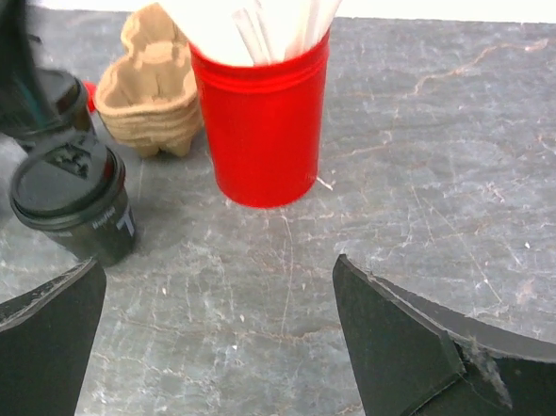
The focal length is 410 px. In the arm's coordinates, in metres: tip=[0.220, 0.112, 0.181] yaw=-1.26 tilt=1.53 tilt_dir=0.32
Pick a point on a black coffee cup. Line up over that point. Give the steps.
Black coffee cup: pixel (70, 201)
Where the gripper would land: (250, 393)
Error right in the picture ≈ -0.117 m
Error up in the picture ≈ 0.109 m
Picture right, in the arm's axes = (cos(yaw), sin(yaw)) = (cos(-1.26), sin(-1.26)) = (0.306, -0.952)
Picture up, in the arm's axes = (-sin(yaw), cos(yaw)) = (0.952, 0.306)
Move = error right · picture right + error up · picture up = -0.117 · (0.306, -0.952) + 0.109 · (0.952, 0.306) = (0.068, 0.145) m
New position = tip + move = (0.220, 0.112) + (0.068, 0.145) = (0.288, 0.257) m
Distance to move = √(0.068² + 0.145²) = 0.160 m
Already lined up (within 0.02 m)? 0.160 ≥ 0.02, so no
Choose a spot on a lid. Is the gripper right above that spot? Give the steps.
Lid: pixel (61, 178)
Where the gripper would land: (250, 393)
Error right in the picture ≈ -0.130 m
Error up in the picture ≈ 0.133 m
Picture right, in the arm's axes = (cos(yaw), sin(yaw)) = (cos(-1.26), sin(-1.26)) = (0.306, -0.952)
Picture up, in the arm's axes = (-sin(yaw), cos(yaw)) = (0.952, 0.306)
Move = error right · picture right + error up · picture up = -0.130 · (0.306, -0.952) + 0.133 · (0.952, 0.306) = (0.087, 0.164) m
New position = tip + move = (0.220, 0.112) + (0.087, 0.164) = (0.307, 0.276) m
Distance to move = √(0.087² + 0.164²) = 0.186 m
Lined up (within 0.02 m)? 0.186 ≥ 0.02, so no
